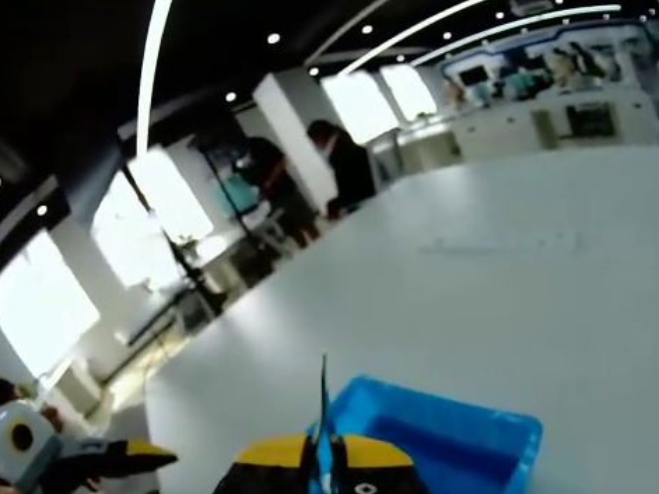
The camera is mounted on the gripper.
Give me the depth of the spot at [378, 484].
roughly 59 mm
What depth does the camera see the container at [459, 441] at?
roughly 181 mm
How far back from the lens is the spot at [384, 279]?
roughly 511 mm
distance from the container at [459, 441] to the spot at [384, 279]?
roughly 343 mm
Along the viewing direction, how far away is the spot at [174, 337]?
roughly 3332 mm
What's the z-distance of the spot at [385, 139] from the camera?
roughly 1846 mm
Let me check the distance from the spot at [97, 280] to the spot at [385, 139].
roughly 4056 mm
